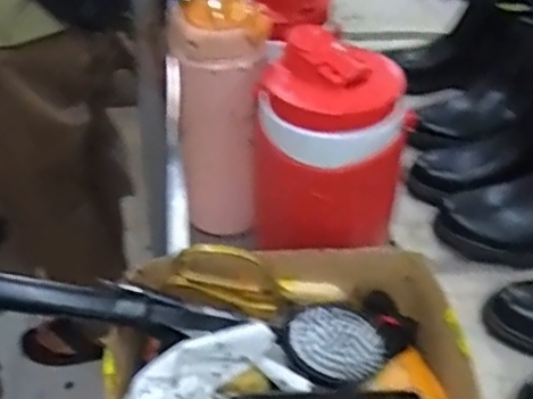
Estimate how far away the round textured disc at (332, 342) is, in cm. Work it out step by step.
Edges: (279, 342), (385, 342)
Physical size ≈ 9.1 cm
Size in pixels = 385 - 279 = 106 px
Focal length ≈ 720 px
Depth = focal length × physical size / size in pixels = 720 × 9.1 / 106 = 61.8 cm
